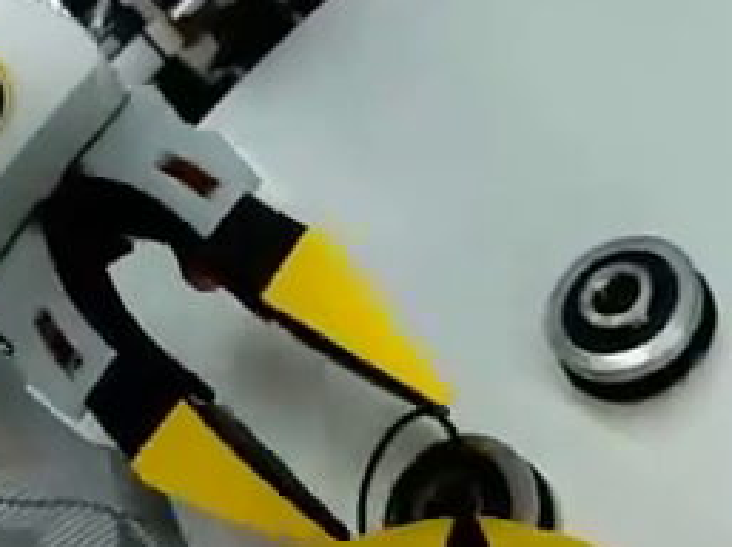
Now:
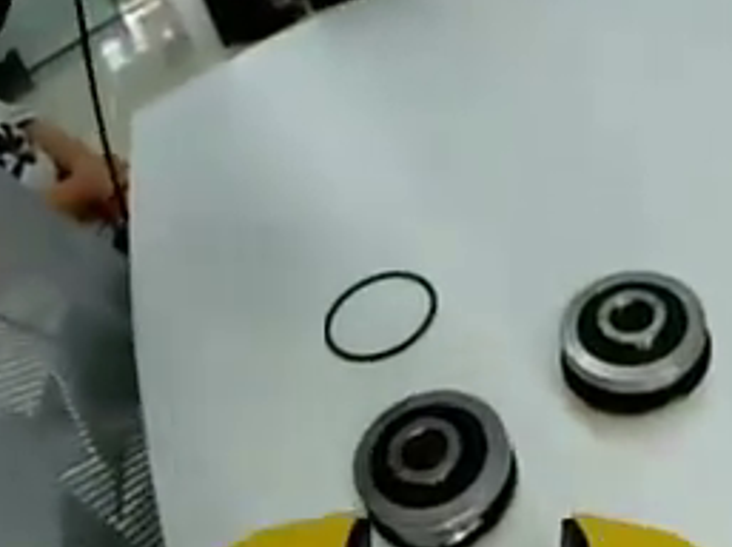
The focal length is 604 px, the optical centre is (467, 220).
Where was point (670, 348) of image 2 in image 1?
[668, 314]
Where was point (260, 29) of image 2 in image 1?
[205, 106]
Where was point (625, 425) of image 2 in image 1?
[647, 410]
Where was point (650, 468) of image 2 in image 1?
[686, 447]
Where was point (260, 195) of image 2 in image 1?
hidden
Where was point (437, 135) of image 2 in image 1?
[377, 166]
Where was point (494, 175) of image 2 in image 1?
[442, 188]
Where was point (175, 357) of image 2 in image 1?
hidden
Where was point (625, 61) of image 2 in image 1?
[537, 23]
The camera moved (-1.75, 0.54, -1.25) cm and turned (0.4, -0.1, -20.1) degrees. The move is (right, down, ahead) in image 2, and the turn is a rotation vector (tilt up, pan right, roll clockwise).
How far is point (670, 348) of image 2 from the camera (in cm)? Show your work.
Match in image 1: (668, 314)
Lens distortion: too large to triangulate
Estimated depth: about 15.1 cm
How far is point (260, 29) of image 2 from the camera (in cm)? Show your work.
Match in image 1: (205, 106)
Lens distortion: too large to triangulate
Estimated depth: about 372.3 cm
